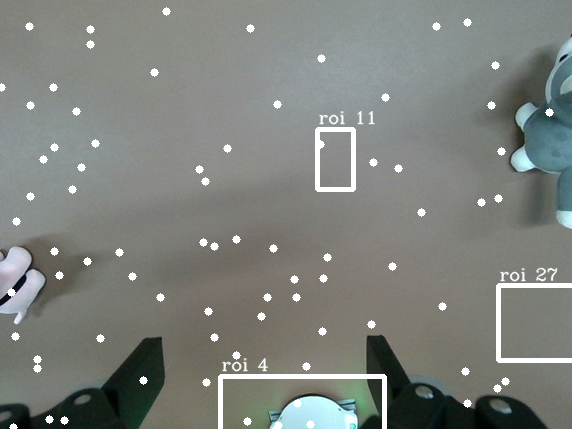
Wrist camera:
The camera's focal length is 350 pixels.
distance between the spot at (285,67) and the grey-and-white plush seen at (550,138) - 16.5 inches
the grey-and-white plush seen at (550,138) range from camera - 20.2 inches
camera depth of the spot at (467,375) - 27.7 inches
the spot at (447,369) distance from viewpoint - 27.6 inches
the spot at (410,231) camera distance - 24.9 inches
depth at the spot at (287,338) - 27.3 inches
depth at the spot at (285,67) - 22.4 inches
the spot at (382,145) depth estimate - 23.4 inches
